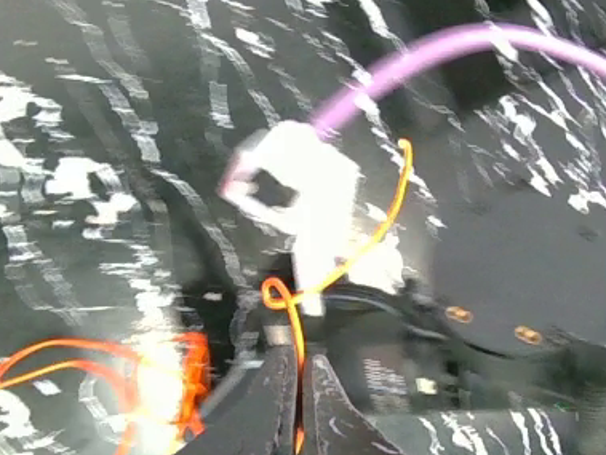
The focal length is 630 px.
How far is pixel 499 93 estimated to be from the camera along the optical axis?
392mm

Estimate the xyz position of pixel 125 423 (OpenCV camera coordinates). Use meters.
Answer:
(-0.098, 0.108, 0.335)

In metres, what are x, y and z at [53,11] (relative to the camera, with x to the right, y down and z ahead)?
(-0.137, -0.118, 0.355)

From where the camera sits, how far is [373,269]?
407 mm

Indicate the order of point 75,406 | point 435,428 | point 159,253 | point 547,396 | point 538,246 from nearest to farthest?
1. point 538,246
2. point 547,396
3. point 75,406
4. point 159,253
5. point 435,428

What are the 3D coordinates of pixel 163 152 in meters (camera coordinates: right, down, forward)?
(-0.080, -0.043, 0.367)

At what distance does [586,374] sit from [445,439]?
231 millimetres

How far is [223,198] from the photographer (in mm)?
376

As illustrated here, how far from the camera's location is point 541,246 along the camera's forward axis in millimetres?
193

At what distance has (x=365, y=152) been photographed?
418 mm

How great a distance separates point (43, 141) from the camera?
34.3cm

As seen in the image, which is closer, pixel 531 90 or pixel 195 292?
pixel 195 292

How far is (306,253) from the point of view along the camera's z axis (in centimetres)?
26.1

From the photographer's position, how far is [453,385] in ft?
0.843

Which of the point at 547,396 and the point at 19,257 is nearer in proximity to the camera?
the point at 547,396

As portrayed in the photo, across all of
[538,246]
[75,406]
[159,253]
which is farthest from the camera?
[159,253]

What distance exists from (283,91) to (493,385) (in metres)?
0.236

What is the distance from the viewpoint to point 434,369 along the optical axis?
0.258m

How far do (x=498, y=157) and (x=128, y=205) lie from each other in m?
0.267

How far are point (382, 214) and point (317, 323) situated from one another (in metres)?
0.165

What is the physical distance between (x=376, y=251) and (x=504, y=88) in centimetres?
12.7

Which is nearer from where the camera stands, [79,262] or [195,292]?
[79,262]

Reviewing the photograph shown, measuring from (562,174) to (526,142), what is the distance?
41 millimetres
